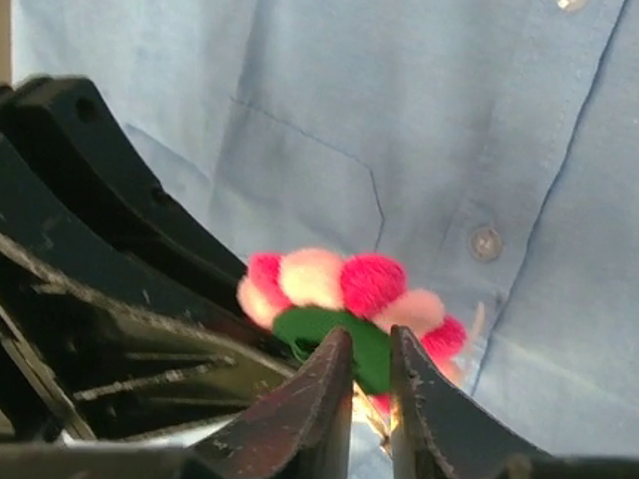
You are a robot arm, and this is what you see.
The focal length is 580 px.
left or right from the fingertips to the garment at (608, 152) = right
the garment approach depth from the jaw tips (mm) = 58
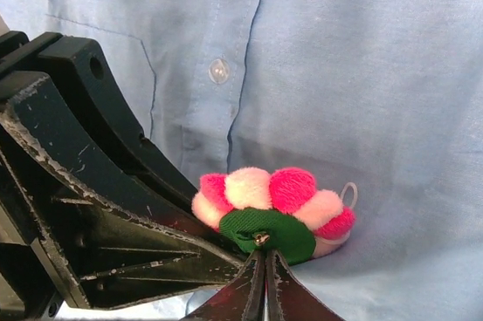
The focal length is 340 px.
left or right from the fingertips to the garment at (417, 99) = right
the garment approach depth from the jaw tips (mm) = 41
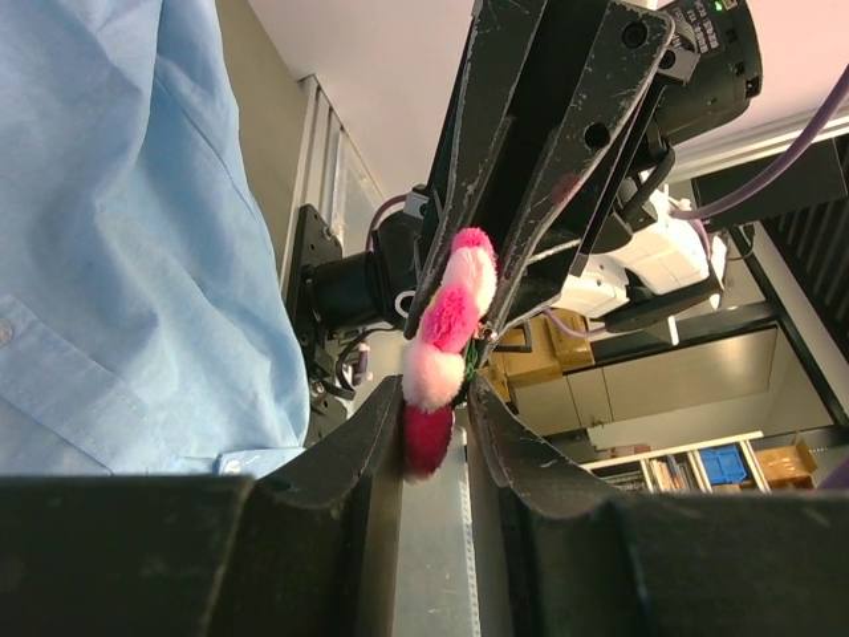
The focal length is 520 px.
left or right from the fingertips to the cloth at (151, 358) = left
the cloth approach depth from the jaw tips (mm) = 50
